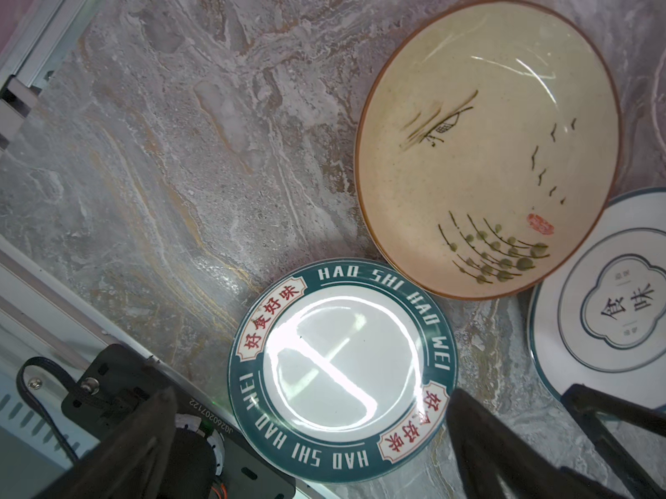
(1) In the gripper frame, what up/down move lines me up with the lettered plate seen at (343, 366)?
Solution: Down by 10.3 centimetres
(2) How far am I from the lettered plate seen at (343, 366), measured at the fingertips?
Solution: Approximately 15.1 centimetres
